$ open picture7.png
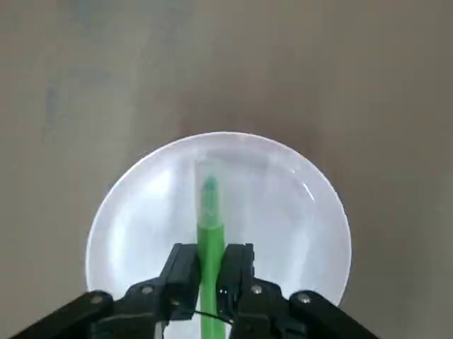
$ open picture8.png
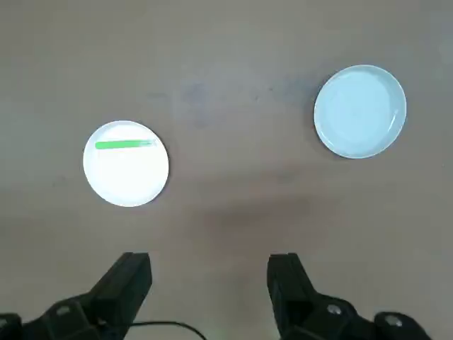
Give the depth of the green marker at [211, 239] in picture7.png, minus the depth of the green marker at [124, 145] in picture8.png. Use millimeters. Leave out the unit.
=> -446
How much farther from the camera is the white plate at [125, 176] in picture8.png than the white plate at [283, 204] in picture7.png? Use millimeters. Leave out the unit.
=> 396
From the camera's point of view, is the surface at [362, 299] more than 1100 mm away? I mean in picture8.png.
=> no
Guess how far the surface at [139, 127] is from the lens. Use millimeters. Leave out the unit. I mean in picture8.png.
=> 571
